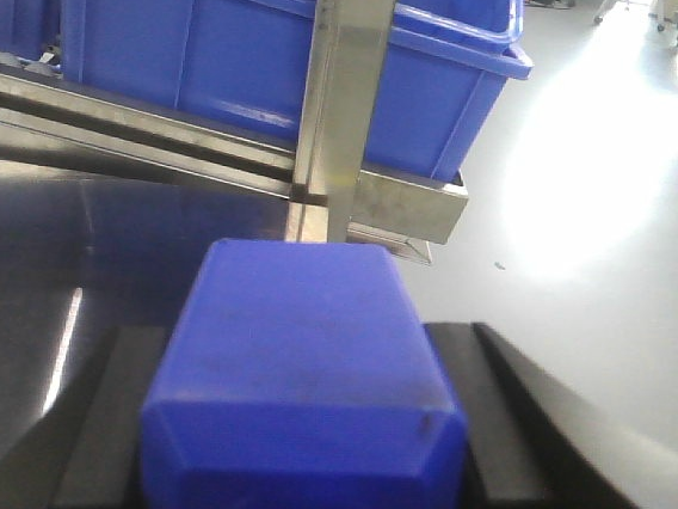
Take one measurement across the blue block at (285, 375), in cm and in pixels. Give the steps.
Real size ≈ 4.1 cm
Edges: (156, 375), (444, 375)
Size in pixels = 444 − 156 = 288 px
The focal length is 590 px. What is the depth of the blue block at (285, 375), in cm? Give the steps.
Depth = focal length × real size ÷ size in pixels = 590 × 4.1 ÷ 288 = 8.4 cm
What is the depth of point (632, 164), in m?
2.411
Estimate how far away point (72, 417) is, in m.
0.082
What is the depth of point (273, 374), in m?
0.088
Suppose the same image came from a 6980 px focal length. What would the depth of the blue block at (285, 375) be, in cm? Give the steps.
Depth = focal length × real size ÷ size in pixels = 6980 × 4.1 ÷ 288 = 99.4 cm
